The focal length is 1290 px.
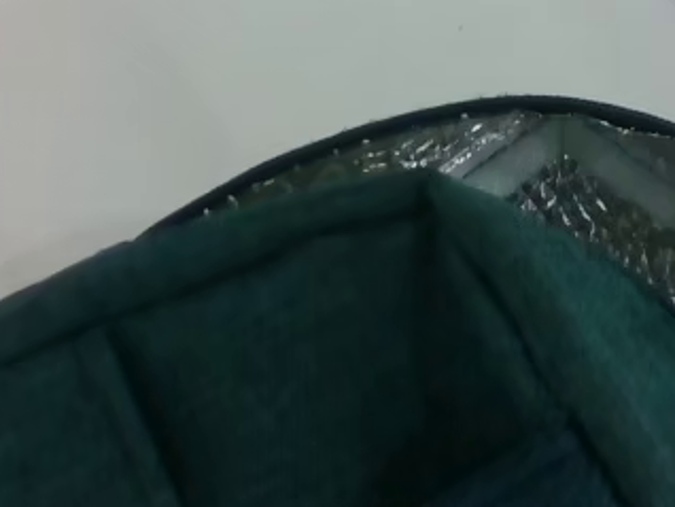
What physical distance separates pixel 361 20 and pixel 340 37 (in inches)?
0.93

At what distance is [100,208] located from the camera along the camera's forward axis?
1.387 ft

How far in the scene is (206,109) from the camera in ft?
1.595

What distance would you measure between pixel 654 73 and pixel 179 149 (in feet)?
1.446

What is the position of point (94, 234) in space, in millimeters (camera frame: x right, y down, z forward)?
(-78, -6, 415)

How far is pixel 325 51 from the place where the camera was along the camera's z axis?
1.847 feet

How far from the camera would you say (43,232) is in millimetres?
400

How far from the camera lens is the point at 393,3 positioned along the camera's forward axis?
623mm

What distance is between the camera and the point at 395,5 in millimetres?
624

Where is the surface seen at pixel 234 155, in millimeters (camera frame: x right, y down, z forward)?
(-39, -37, 486)

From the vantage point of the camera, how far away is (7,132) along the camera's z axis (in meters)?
0.408

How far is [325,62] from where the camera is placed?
558 millimetres
